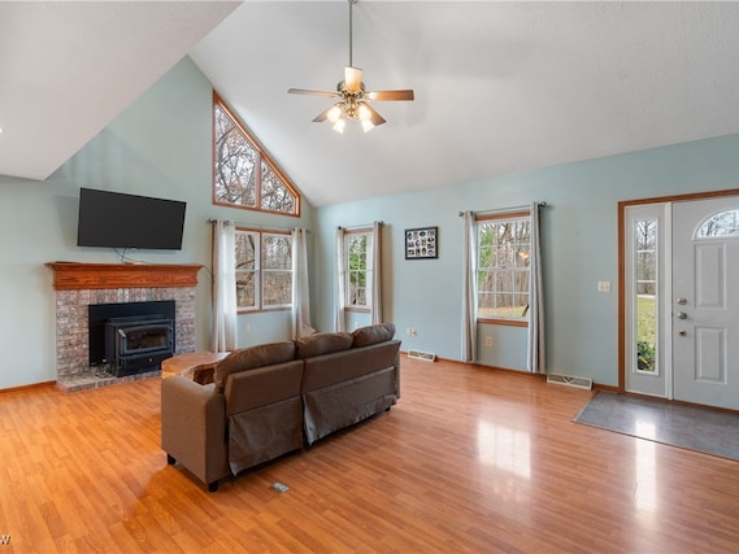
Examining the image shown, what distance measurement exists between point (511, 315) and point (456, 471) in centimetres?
306

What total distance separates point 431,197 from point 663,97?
291 cm

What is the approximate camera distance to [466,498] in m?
2.28

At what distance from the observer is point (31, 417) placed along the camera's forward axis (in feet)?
11.0

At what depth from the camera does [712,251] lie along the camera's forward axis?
385cm

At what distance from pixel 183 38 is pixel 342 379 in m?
2.50

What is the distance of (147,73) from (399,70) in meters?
2.98

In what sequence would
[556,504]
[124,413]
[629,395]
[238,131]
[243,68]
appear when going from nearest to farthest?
[556,504] < [124,413] < [629,395] < [243,68] < [238,131]

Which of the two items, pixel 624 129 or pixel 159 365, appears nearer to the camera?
pixel 624 129

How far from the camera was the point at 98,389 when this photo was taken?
418 cm

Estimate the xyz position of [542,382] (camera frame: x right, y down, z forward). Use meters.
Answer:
(2.16, 1.32, 4.75)

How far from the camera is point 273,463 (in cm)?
264

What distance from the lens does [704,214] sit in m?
3.89

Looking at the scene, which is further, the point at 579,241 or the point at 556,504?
the point at 579,241

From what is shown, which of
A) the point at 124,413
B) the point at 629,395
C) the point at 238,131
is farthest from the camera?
the point at 238,131

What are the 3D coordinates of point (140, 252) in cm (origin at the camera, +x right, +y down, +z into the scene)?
(-321, -35, 503)

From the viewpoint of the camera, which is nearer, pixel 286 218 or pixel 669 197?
pixel 669 197

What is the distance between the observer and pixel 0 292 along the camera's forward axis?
3941 millimetres

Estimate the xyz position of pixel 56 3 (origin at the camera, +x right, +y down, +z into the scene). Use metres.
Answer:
(-1.26, -1.10, 1.42)

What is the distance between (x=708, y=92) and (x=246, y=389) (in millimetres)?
4681

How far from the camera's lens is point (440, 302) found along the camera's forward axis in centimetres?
576

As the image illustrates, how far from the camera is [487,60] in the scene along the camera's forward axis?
149 inches

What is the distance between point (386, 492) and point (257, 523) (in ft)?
2.58
